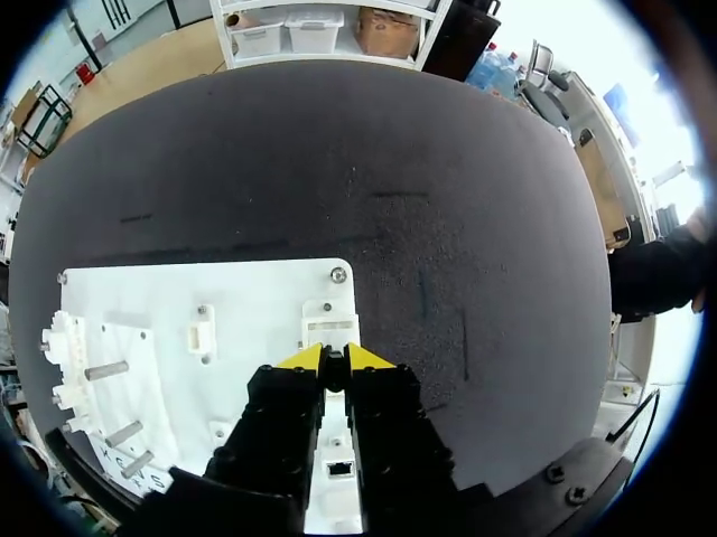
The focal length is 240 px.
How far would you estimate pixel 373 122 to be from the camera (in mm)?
172

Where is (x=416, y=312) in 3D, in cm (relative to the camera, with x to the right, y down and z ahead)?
(4.6, 3.3, 14.8)

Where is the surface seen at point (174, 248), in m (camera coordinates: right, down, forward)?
(-0.120, -0.009, 0.135)

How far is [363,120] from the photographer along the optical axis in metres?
0.172

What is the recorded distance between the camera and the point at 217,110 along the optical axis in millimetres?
159

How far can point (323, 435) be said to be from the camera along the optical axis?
11.9cm

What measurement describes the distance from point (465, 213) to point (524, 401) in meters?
0.187

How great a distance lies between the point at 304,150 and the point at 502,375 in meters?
0.238

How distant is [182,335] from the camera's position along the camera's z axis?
120mm

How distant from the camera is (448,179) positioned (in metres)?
0.171

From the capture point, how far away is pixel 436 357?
144mm

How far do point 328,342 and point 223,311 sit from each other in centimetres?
6.7

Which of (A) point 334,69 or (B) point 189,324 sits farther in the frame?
(A) point 334,69

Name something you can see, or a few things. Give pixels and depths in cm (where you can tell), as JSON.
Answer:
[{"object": "white socket block", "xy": [331, 328], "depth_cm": 11.5}, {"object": "thin dark connector", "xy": [333, 371], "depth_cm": 10.0}, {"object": "small square socket", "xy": [337, 469]}]

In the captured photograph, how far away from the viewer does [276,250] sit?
0.144 meters

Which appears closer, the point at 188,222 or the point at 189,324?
the point at 189,324

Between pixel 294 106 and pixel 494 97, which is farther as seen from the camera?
pixel 494 97

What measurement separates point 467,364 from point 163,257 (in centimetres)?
23.3
